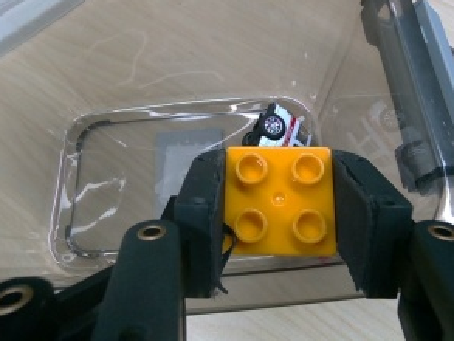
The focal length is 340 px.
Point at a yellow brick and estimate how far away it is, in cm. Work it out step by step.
Position in the image: (279, 182)
Edges: (280, 148), (280, 254)
Apparent size = 254 - 148 = 106 px
Actual size ≈ 3.1 cm
Distance from the camera = focal length · actual size / apparent size = 340 · 3.1 / 106 = 9.9 cm
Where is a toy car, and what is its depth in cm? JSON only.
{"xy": [278, 129], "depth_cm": 21.0}
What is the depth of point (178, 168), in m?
0.248
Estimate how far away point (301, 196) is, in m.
0.097
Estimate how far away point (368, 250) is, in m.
0.072
